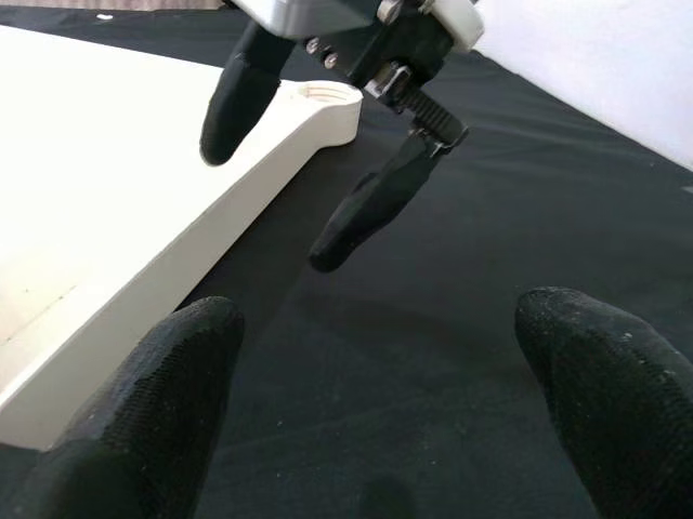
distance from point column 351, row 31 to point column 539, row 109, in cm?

~42.4 centimeters

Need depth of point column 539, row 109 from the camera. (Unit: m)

~0.491 meters

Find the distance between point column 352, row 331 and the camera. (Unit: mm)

~217 millimeters

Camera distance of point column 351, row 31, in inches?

~5.5 inches

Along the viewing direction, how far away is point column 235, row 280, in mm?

~235 millimeters

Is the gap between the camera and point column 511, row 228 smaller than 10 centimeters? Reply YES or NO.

NO

